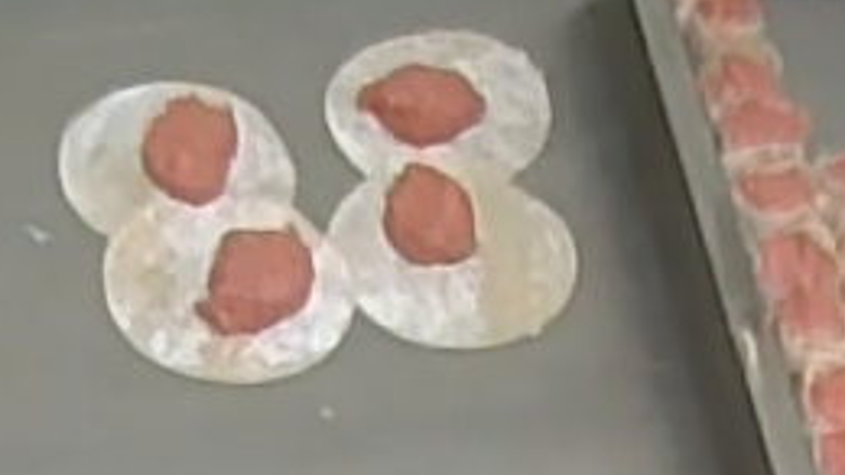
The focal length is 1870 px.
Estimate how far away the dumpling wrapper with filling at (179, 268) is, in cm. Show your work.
Endpoints: (102, 289), (352, 289)
Physical span ~ 8.9 cm
Apparent span = 352 - 102 = 250 px
Distance = focal length * physical span / apparent span = 1870 * 8.9 / 250 = 66.6 cm
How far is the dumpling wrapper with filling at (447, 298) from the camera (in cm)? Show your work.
Endpoints: (336, 248), (576, 248)
Physical span ~ 8.7 cm
Apparent span = 576 - 336 = 240 px
Distance = focal length * physical span / apparent span = 1870 * 8.7 / 240 = 67.8 cm
